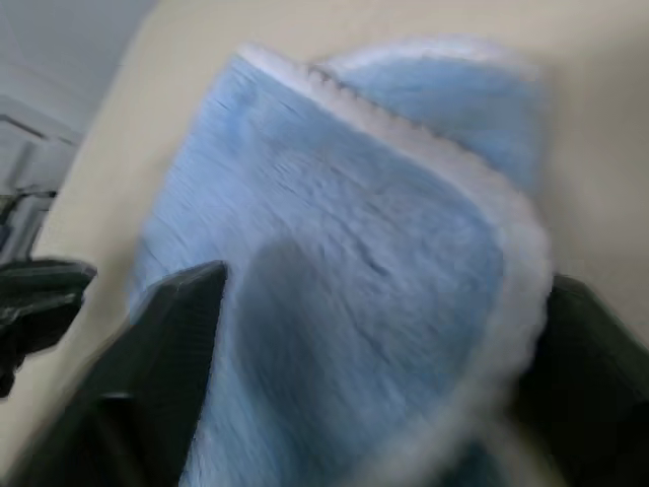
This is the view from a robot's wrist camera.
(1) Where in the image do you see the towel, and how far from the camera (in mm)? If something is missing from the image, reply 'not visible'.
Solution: 345,294, 88 mm
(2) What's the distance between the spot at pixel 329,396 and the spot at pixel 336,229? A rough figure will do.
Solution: Roughly 37 mm.
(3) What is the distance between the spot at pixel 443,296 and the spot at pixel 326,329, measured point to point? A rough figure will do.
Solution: Roughly 28 mm.
